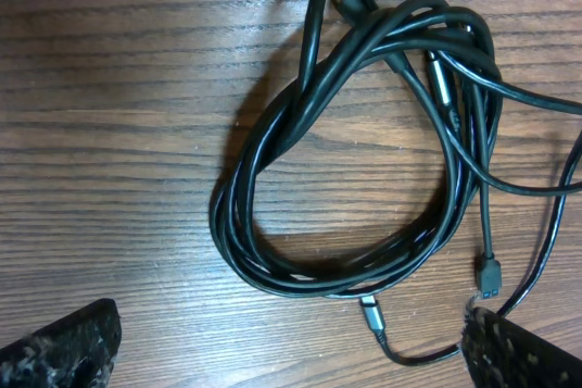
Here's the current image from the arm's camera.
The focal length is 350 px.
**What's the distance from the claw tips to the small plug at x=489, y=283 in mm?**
183 millimeters

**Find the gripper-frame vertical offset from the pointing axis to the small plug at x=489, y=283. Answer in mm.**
down by 78 millimeters

